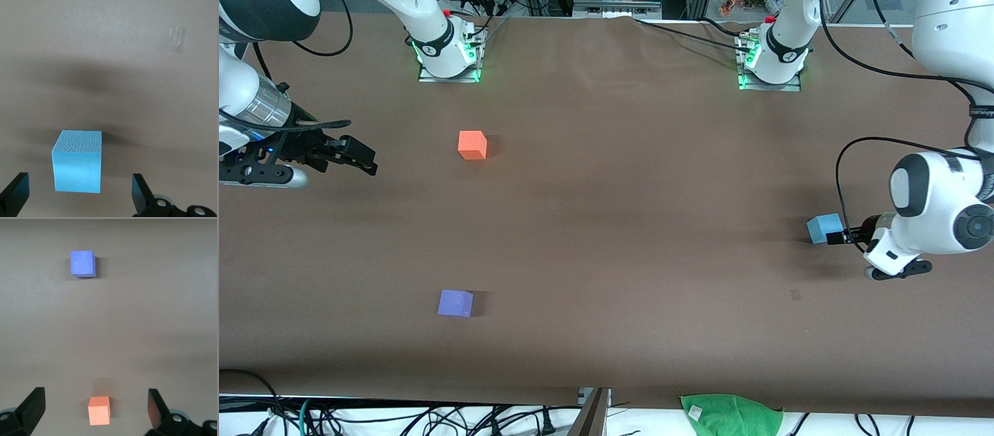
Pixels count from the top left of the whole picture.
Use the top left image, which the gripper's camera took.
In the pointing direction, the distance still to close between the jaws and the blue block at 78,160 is 0.047 m.
